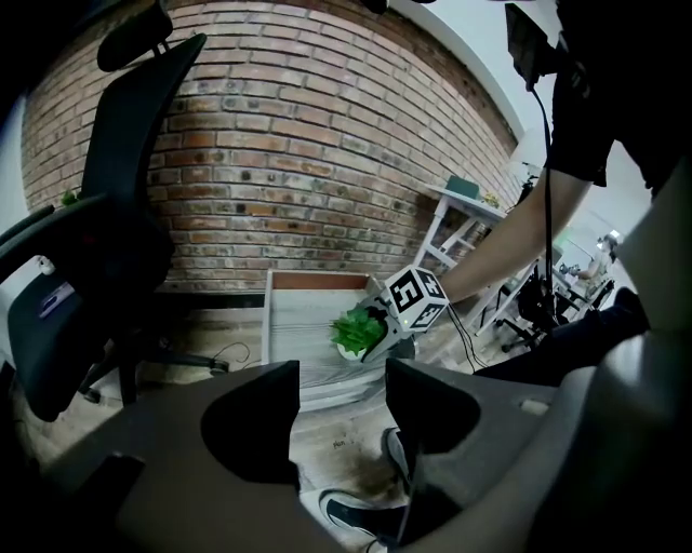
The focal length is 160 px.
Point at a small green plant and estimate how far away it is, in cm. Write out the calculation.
Location: (357, 331)
Opposite edges: (342, 344), (369, 316)
Size in the image = √((369 - 342)² + (344 - 316)²) = 39 px
Real size ≈ 7.4 cm
Depth = focal length × real size / size in the image = 160 × 7.4 / 39 = 30.4 cm
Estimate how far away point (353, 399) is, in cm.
50.5
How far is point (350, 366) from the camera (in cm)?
32.7
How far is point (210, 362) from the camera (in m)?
0.448
